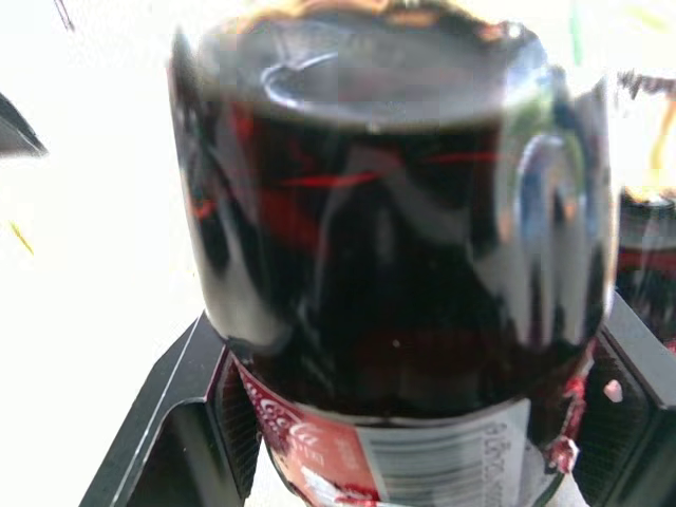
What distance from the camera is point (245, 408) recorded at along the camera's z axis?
68mm

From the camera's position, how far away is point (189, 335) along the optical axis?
69 millimetres

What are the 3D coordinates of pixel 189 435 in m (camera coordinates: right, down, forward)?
(-0.021, 0.027, 0.060)

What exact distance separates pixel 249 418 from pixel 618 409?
0.057m

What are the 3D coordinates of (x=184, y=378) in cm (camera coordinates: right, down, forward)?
(-2.2, 1.9, 6.2)

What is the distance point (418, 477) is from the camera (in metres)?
0.057

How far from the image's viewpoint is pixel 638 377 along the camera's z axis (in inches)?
2.29

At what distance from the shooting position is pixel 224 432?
0.063 meters

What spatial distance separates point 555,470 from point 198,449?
56 mm

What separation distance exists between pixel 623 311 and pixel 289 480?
61 mm

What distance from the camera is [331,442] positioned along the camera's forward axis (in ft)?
0.186

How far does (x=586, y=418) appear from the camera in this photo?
0.065 m

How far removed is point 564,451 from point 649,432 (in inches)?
0.50

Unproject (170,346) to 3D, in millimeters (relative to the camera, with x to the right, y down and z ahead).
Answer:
(-27, 15, 68)

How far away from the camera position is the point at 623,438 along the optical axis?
0.198 ft

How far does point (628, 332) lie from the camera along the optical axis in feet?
0.209
